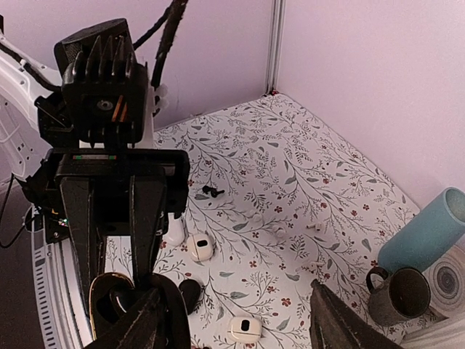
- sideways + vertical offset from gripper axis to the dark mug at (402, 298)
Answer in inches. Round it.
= right by 12 and down by 11
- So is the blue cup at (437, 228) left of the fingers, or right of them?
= right
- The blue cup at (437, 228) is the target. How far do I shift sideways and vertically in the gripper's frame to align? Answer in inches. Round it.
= right by 12 and down by 4
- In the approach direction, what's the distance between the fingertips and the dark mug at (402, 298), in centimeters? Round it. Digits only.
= 15
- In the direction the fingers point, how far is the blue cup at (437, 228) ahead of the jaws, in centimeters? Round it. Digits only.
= 15
